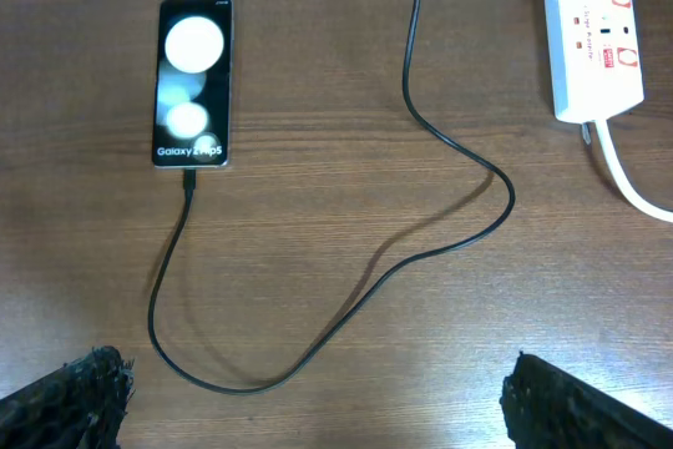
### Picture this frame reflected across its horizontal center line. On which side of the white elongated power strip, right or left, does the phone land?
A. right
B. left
B.

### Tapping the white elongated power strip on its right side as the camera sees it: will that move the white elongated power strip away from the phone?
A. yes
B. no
B.

